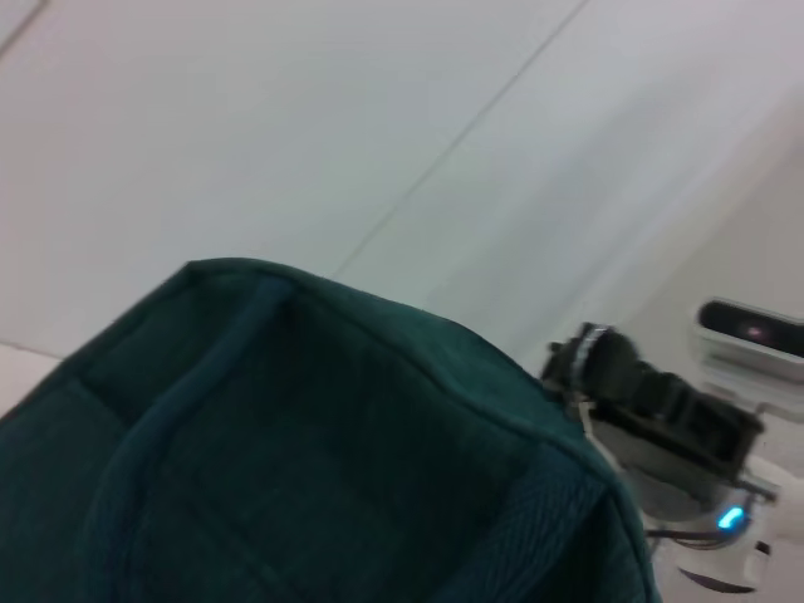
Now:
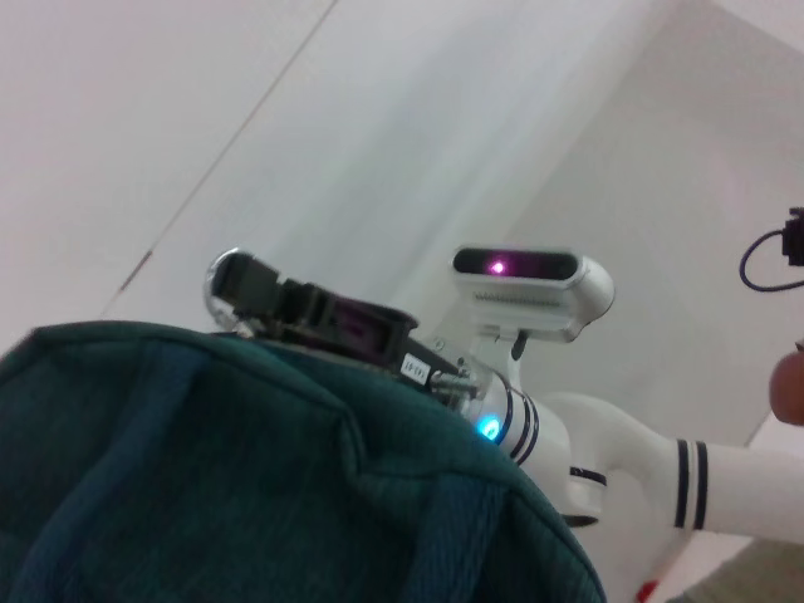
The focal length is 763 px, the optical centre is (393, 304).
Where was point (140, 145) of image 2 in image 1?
[329, 187]
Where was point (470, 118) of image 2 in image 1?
[635, 175]
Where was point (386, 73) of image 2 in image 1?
[560, 128]
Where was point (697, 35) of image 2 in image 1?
out of view
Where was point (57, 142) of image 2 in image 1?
[261, 181]
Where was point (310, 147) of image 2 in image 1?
[478, 196]
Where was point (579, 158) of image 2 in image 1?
[742, 221]
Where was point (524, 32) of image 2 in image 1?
[702, 92]
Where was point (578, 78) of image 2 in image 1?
[751, 140]
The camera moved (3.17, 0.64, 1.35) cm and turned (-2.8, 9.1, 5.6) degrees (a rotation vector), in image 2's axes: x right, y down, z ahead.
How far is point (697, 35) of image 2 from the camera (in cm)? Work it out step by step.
In image 1: out of view, so can't triangulate
Depth: about 159.2 cm
